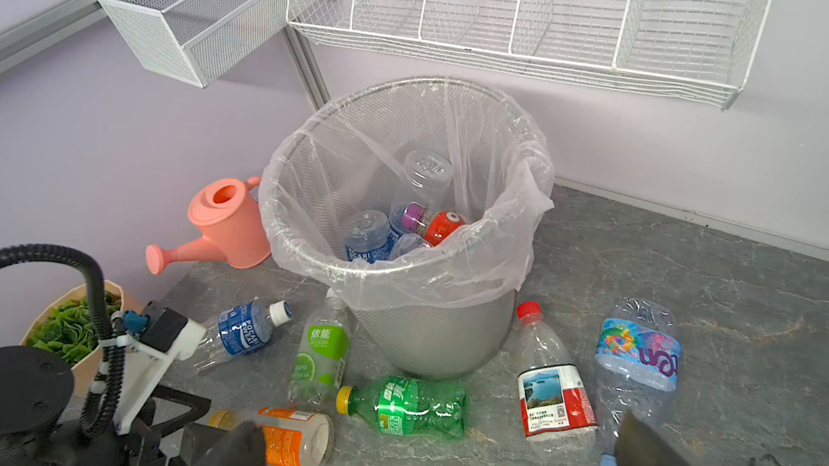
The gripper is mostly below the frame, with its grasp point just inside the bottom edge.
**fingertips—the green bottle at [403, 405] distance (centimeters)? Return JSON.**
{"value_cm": 41.3}

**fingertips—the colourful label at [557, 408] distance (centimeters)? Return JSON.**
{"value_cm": 43.0}

